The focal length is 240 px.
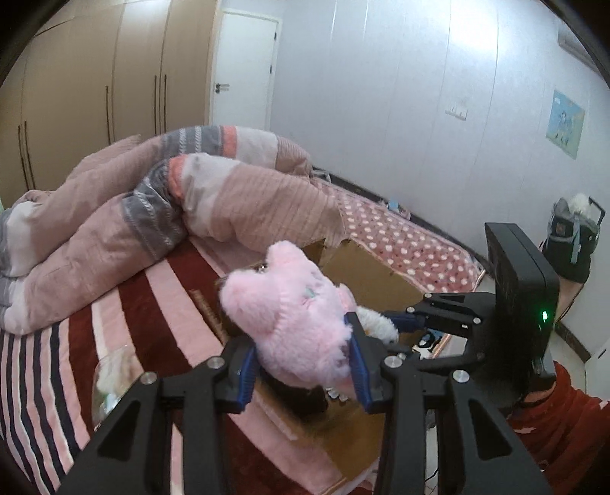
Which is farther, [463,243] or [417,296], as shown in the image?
[463,243]

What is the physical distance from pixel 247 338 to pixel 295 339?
0.022m

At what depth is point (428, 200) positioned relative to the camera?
5.518ft

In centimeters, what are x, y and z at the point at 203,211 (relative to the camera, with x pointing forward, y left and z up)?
(40.8, 19.0, 8.7)

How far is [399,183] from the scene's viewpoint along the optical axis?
71.52 inches

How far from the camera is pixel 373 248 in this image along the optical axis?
1.839 ft

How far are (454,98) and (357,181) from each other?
4.019 ft

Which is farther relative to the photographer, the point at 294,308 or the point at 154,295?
the point at 154,295

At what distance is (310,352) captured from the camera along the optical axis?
3.49 inches

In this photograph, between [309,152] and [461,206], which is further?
[309,152]

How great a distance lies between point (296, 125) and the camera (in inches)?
93.57

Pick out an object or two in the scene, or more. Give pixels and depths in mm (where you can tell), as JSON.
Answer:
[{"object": "bag", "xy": [571, 236]}, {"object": "striped blanket", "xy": [76, 342]}, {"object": "white toy", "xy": [377, 323], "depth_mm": 175}, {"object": "pink plush toy", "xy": [289, 305], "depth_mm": 92}, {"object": "open cardboard box", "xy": [373, 274], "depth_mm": 262}, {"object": "red sleeve", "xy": [553, 419]}]

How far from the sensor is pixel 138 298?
0.364 meters

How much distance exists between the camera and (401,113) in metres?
1.513

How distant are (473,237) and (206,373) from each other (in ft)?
6.520

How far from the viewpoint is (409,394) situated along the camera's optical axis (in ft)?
0.197

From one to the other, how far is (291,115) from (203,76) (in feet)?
3.914

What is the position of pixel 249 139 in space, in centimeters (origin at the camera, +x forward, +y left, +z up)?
(58.3, 15.3, 33.2)
